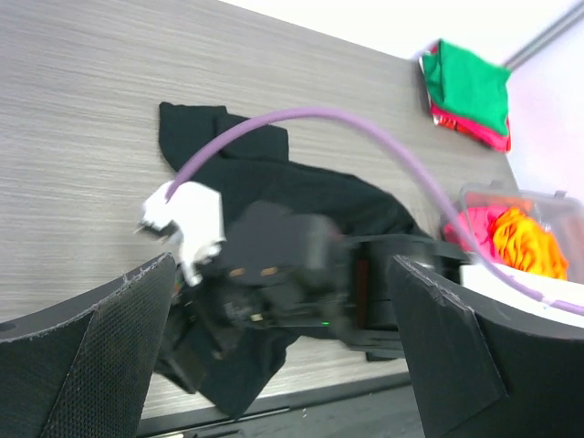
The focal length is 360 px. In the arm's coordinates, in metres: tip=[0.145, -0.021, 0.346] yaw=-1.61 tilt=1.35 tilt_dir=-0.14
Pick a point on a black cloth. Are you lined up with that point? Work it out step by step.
Black cloth: pixel (252, 171)
Going straight down, the gripper lands at: (200, 328)
Offset right in the image: about 0.082 m
Offset up in the image: about 0.264 m
Image right, in the arm's axes = (cos(yaw), sin(yaw)) = (cos(-1.61), sin(-1.61)) = (-0.039, -0.999)
Image up, in the arm's axes = (-sin(yaw), cos(yaw)) = (0.999, -0.039)
Move = offset right * image right + offset up * image up = 0.082 * (-0.039, -0.999) + 0.264 * (0.999, -0.039) = (0.261, -0.092) m
New position = tip + move = (0.145, -0.021) + (0.261, -0.092) = (0.406, -0.113) m
Distance to move = sqrt(0.261^2 + (-0.092)^2) = 0.277 m
Lined up (within 0.02 m)? 0.277 >= 0.02, so no
